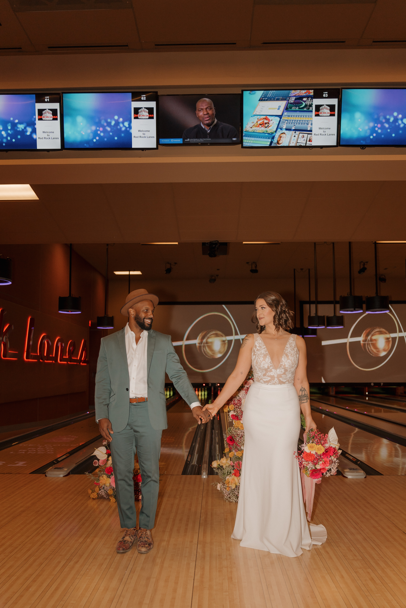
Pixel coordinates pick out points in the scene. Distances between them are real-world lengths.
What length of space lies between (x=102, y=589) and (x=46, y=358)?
7.64 metres

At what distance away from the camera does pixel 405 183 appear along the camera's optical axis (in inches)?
209

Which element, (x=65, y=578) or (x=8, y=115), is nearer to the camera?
(x=65, y=578)

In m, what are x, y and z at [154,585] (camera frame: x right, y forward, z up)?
(-0.23, 2.19, -1.34)

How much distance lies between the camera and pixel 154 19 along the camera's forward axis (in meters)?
3.75

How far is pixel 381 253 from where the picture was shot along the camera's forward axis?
423 inches

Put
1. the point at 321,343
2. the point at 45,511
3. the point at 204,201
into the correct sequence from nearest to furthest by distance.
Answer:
the point at 45,511
the point at 204,201
the point at 321,343

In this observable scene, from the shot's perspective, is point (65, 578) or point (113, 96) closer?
point (65, 578)

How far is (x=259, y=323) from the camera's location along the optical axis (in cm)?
286

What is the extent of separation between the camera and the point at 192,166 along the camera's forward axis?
4438 mm

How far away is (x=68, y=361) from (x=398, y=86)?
896 cm

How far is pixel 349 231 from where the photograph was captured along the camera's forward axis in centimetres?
637

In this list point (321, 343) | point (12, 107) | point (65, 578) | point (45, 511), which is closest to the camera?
point (65, 578)

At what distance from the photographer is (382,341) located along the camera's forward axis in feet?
47.8

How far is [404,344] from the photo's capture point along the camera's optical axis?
14.5m

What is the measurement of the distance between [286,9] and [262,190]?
7.12 ft

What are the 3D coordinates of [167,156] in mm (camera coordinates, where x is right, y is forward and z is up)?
(-338, 4363, 1394)

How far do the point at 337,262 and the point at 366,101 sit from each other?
8516 mm

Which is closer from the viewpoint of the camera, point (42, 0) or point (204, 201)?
point (42, 0)

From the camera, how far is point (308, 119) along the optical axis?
3.97 m

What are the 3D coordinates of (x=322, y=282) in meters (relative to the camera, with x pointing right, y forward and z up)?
(3.78, 14.60, 0.69)

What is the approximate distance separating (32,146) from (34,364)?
5583 millimetres

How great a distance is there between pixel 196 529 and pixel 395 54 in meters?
4.24
